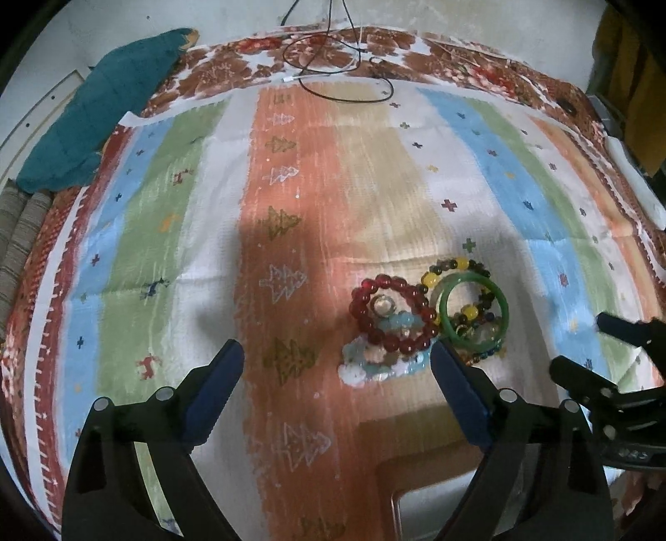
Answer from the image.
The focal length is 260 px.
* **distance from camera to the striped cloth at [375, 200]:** 264 mm
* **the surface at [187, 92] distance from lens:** 403 mm
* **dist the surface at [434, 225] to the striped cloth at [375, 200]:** 68 mm
